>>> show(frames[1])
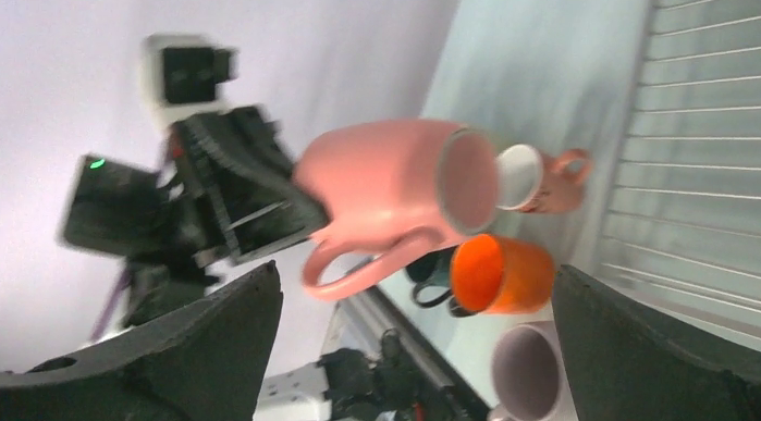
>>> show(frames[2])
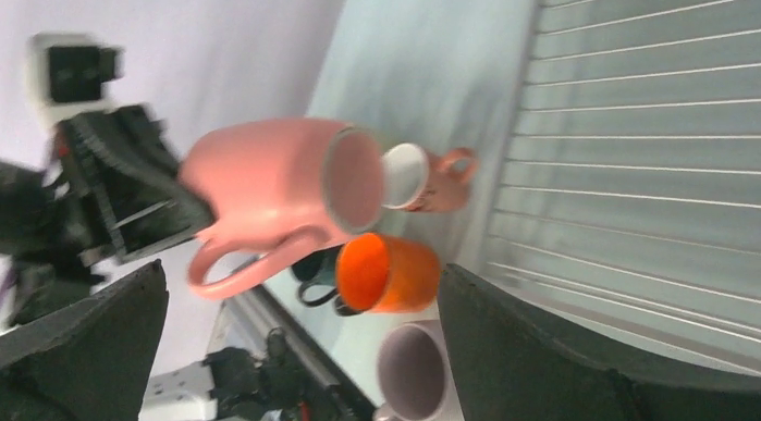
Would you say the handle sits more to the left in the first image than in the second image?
No
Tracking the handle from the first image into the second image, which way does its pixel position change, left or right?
Left
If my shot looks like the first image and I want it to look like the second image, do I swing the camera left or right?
Right
